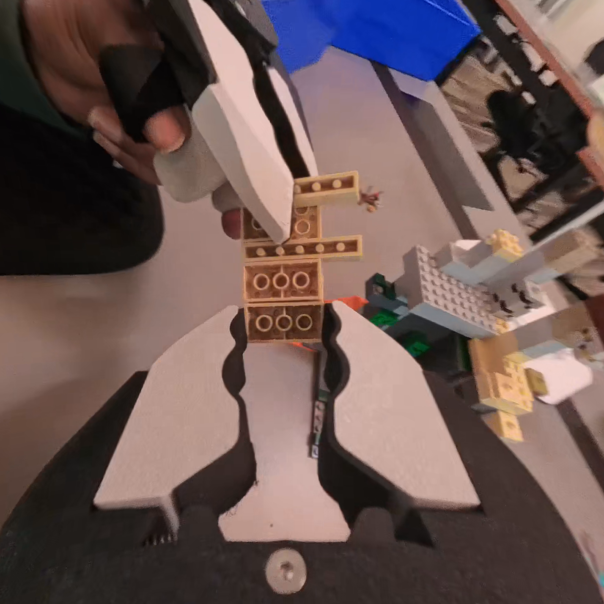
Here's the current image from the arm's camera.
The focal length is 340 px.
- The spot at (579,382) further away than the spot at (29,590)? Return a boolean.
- True
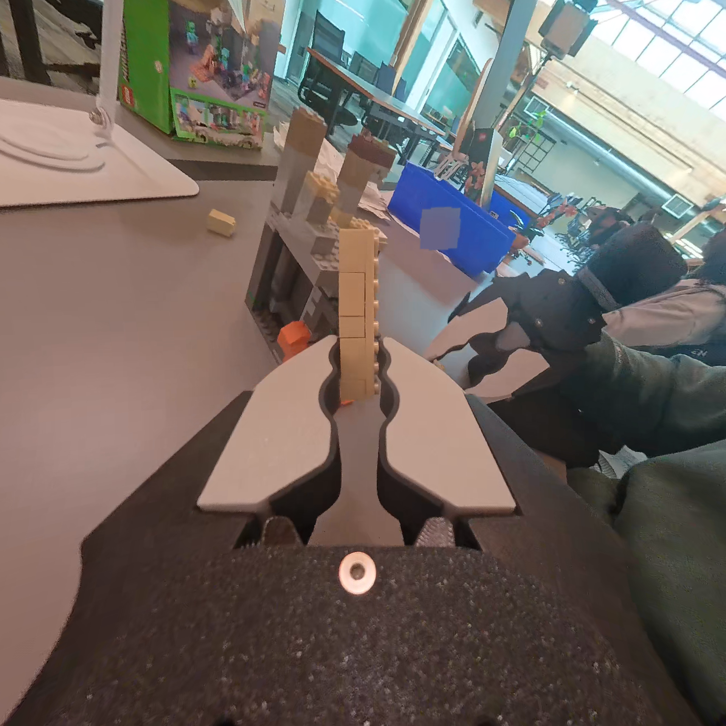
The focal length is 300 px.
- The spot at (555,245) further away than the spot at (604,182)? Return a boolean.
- False
